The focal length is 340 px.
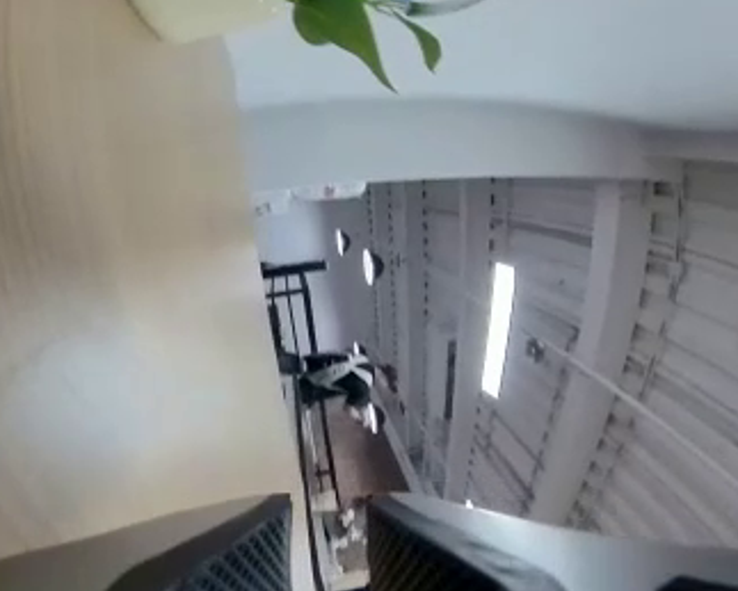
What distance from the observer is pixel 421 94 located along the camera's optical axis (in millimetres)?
970

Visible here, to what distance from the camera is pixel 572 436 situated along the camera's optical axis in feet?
7.719

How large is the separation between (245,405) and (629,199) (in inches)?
89.40

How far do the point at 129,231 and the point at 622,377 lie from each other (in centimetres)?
288.6

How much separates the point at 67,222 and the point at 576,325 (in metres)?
3.039

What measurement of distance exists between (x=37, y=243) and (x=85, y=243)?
2.4 centimetres

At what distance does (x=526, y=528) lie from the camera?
0.219 feet

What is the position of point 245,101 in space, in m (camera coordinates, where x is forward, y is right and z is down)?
(0.825, -0.317, -0.530)

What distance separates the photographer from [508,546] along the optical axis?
0.199 feet

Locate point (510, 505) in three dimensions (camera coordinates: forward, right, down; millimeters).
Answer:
(3474, 1709, 2400)

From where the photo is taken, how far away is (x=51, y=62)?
66 millimetres

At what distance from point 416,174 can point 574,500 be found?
325.9 centimetres

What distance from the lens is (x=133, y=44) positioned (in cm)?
12.2

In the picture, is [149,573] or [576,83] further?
[576,83]

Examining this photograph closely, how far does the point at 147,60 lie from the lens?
139 mm

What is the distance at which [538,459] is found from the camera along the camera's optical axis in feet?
9.951

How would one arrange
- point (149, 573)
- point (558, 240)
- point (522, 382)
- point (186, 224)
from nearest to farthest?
point (149, 573), point (186, 224), point (558, 240), point (522, 382)

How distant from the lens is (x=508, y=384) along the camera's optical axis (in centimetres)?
345.3

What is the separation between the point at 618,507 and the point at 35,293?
342.1 cm

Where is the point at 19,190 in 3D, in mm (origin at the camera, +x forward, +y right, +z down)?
(58, -85, -29)

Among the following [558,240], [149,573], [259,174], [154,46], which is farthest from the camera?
[558,240]

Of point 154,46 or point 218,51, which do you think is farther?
point 218,51

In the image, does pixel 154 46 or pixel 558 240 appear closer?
pixel 154 46
